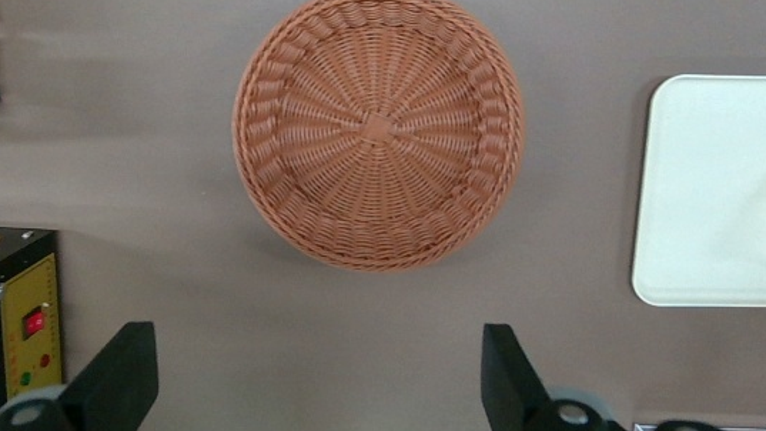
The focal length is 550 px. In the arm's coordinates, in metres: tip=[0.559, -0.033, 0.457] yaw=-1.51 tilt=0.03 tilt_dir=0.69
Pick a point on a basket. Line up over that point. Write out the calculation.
Basket: at (378, 126)
Spot straight below the gripper: (358, 145)
Offset right in the picture ≈ 0.022 m
Offset up in the picture ≈ 0.021 m
Picture right, in the arm's axes = (cos(yaw), sin(yaw)) = (cos(-1.51), sin(-1.51)) = (0.061, -0.998)
Picture up, in the arm's axes = (-sin(yaw), cos(yaw)) = (0.998, 0.061)
Move = offset right × picture right + offset up × picture up = 0.022 × (0.061, -0.998) + 0.021 × (0.998, 0.061) = (0.022, -0.021) m
New position = tip + move = (0.559, -0.033) + (0.022, -0.021) = (0.581, -0.054) m
Distance to move = √(0.022² + (-0.021)²) = 0.030 m
Lined up before the move (within 0.02 m)? 0.030 ≥ 0.02, so no
